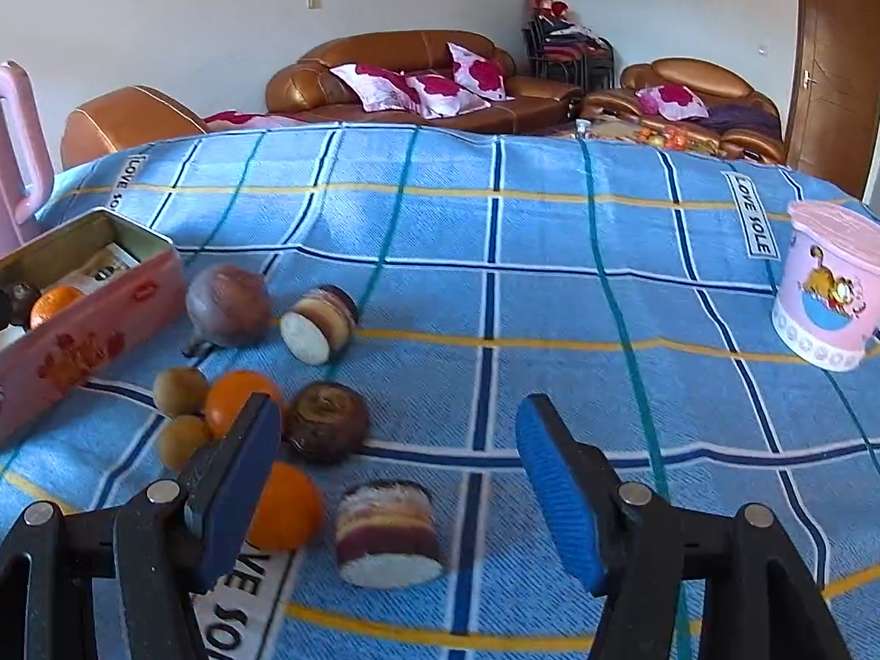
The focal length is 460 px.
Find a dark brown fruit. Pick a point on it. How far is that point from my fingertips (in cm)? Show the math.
Where the fingertips would meet: at (399, 407), depth ≈ 12.9 cm
Dark brown fruit: at (326, 425), depth ≈ 17.6 cm
Ahead = object depth - fingertip depth = 17.6 - 12.9 = 4.7 cm
Right of the fingertips ≈ -2.9 cm
Down from the fingertips ≈ 2.1 cm
Distance = √(ahead² + right² + down²) = √(4.7² + (-2.9)² + 2.1²) = 5.9 cm
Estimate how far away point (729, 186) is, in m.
0.31
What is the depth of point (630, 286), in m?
0.28
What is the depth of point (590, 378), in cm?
21.1
